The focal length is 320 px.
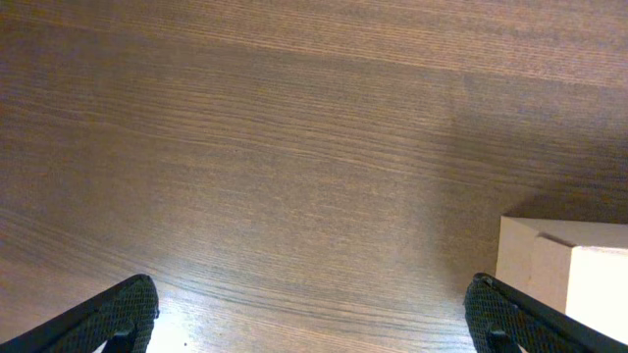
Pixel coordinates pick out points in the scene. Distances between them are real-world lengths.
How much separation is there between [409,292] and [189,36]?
1.139 ft

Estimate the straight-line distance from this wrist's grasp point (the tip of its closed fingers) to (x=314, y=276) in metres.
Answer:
0.242

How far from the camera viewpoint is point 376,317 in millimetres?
321

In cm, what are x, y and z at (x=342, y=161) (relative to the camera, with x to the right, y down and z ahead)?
(2.8, -1.6, 31.8)

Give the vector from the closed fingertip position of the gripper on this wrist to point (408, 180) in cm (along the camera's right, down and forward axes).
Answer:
(9.2, -3.0, 21.5)

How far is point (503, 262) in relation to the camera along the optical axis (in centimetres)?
28.8

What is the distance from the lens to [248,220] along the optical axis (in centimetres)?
33.4

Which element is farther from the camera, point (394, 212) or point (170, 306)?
point (170, 306)

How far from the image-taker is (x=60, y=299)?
14.57 inches

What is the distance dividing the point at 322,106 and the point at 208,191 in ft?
0.490

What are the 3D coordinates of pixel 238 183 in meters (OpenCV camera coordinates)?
(-0.080, 0.007, 0.334)

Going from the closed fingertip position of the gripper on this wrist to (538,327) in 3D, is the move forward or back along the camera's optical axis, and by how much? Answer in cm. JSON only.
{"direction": "back", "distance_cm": 2.9}

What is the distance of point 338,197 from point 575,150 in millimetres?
223

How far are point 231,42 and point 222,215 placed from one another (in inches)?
7.09

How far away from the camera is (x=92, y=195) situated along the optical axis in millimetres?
358

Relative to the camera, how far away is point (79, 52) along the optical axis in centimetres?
35.2

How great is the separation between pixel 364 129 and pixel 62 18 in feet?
1.177

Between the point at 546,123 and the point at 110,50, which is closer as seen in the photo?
the point at 546,123

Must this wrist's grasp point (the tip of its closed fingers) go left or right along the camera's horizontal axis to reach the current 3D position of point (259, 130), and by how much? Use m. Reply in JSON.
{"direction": "left", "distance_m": 0.056}

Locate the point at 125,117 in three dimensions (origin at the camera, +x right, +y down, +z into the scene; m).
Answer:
(-0.209, -0.066, 0.348)

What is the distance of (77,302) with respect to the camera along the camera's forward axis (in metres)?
0.367

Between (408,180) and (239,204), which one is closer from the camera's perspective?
(408,180)

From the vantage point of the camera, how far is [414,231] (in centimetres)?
31.2

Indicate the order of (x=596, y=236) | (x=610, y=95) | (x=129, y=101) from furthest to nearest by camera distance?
(x=129, y=101)
(x=610, y=95)
(x=596, y=236)

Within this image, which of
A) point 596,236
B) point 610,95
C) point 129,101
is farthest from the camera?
point 129,101

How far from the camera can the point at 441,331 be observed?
31.3cm

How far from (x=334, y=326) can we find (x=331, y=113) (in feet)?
0.714
